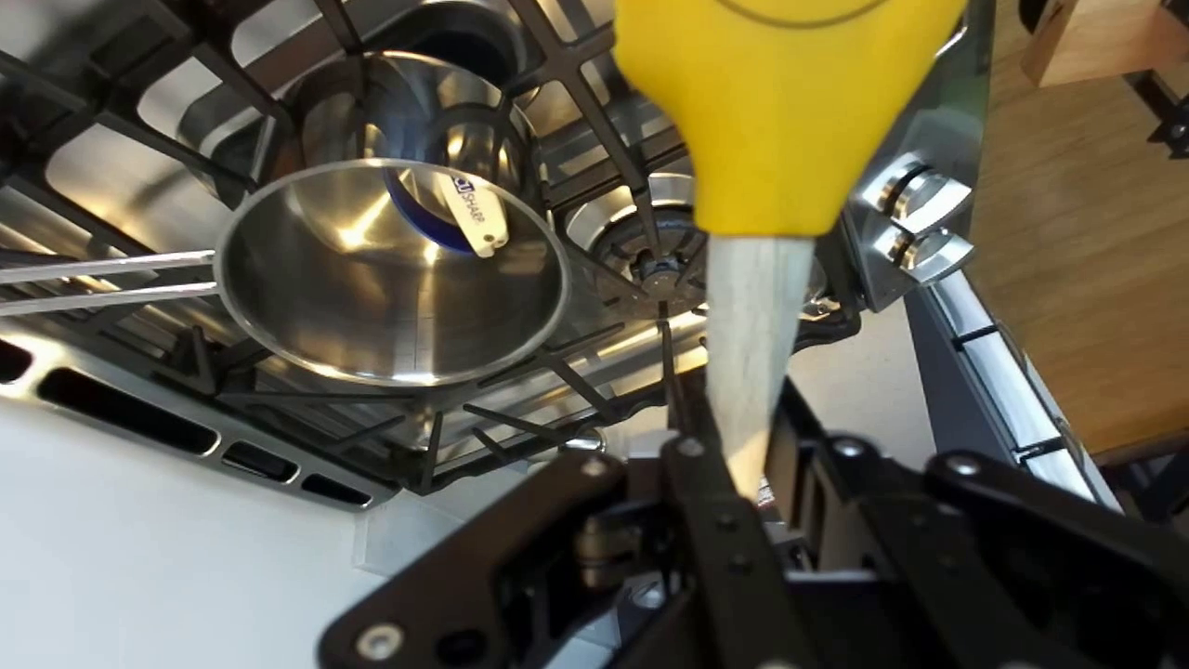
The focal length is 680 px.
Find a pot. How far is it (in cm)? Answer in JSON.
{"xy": [389, 316], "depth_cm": 43.1}
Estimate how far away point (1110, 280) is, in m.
2.42
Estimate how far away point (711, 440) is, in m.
0.13
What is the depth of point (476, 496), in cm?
90.5
